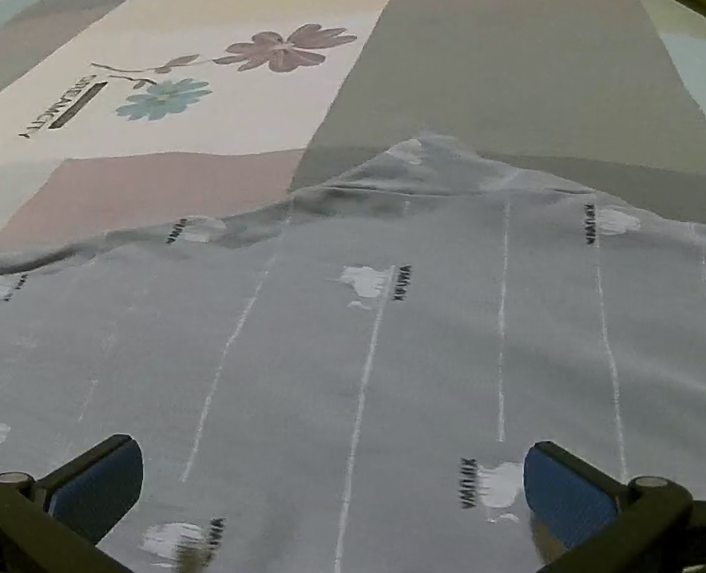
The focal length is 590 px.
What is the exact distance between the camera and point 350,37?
44.9cm

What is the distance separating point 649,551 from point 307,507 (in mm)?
120

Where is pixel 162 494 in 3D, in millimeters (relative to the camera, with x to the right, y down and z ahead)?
(-62, 68, 177)

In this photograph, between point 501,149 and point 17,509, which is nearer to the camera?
point 17,509

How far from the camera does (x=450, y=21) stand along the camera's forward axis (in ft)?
1.509

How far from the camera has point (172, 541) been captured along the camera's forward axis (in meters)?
0.166

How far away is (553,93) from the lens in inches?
13.84

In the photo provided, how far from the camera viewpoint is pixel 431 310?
22.3 cm

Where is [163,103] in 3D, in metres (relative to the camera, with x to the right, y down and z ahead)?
(-0.138, -0.135, 0.404)

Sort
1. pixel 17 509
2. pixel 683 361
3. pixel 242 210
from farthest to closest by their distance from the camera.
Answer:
pixel 242 210, pixel 683 361, pixel 17 509

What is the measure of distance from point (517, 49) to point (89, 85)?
35.3 cm

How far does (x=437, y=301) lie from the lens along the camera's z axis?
226mm

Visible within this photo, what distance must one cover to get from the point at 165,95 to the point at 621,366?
0.365m

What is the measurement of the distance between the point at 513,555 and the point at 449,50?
14.36 inches

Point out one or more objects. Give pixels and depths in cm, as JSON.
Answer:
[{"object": "patchwork bed sheet", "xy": [196, 94], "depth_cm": 40.7}]

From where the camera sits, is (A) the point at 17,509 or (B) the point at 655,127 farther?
(B) the point at 655,127

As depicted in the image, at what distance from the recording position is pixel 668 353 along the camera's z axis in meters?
0.195

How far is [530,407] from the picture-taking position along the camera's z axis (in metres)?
0.188
